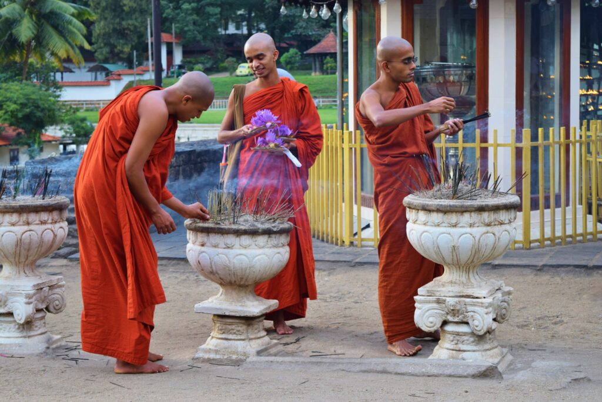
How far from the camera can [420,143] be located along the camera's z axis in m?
9.06

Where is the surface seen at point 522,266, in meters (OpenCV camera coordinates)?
(1.91, 0.57, 13.11)

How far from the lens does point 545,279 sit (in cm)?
1249

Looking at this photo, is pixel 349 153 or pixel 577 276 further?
pixel 349 153

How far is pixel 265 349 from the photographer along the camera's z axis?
8.81m

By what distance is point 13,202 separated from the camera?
29.8ft

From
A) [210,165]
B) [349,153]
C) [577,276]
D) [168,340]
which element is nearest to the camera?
[168,340]

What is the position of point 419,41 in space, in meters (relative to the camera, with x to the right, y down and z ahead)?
(1.33, -1.79, 17.15)

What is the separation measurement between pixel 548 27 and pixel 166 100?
31.6 ft

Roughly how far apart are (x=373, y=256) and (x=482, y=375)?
6856 millimetres

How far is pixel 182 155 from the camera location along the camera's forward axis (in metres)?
19.1

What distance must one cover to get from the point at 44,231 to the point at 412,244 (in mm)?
2324

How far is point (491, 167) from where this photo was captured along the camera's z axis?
16.1 meters

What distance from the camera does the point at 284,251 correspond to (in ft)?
29.0

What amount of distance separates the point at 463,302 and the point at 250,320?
1.38 meters

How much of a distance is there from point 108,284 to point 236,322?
904mm

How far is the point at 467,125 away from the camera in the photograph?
17.6 meters

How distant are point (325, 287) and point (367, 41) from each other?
6191 millimetres

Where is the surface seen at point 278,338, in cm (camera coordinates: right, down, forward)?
(-14, 87, 970)

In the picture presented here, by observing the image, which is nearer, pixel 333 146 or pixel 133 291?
pixel 133 291

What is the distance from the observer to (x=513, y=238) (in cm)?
821

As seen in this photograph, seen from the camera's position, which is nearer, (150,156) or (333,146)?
(150,156)

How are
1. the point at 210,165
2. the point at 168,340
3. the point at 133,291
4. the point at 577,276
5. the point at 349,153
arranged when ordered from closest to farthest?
the point at 133,291
the point at 168,340
the point at 577,276
the point at 349,153
the point at 210,165
